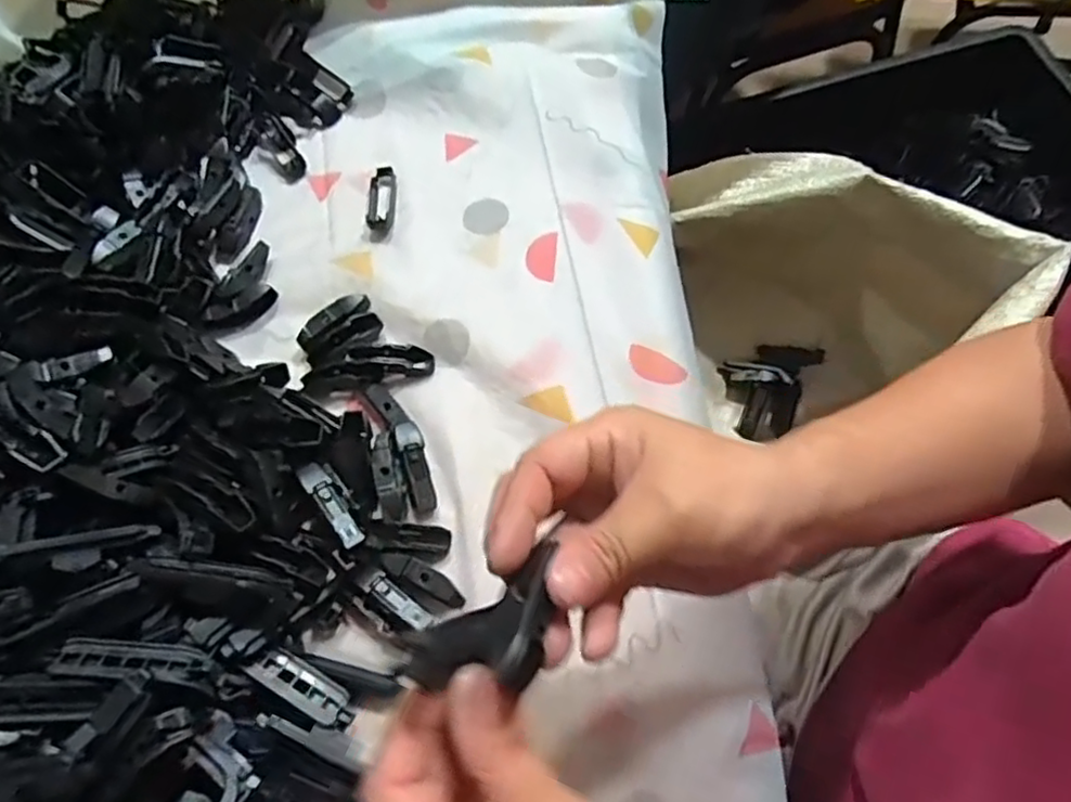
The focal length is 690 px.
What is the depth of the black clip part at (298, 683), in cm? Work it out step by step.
Edge pixels: (258, 658), (351, 722)
Physical span ≈ 5.7 cm
Apparent span = √((351 - 258)² + (722 - 658)²) = 113 px
Depth = focal length × physical span / apparent span = 690 × 5.7 / 113 = 34.8 cm
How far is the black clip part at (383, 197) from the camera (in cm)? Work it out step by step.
Edge pixels: (386, 166), (378, 236)
Physical span ≈ 5.1 cm
Apparent span = √((386 - 378)² + (236 - 166)²) = 70 px
Depth = focal length × physical span / apparent span = 690 × 5.1 / 70 = 50.3 cm
